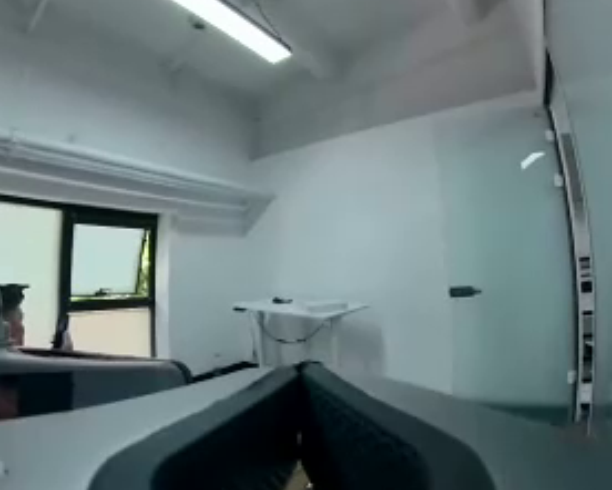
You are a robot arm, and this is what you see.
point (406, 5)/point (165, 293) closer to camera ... Point (406, 5)
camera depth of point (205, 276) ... 3.38 metres
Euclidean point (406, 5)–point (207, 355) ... 3.82 metres
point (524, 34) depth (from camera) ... 1.93 metres
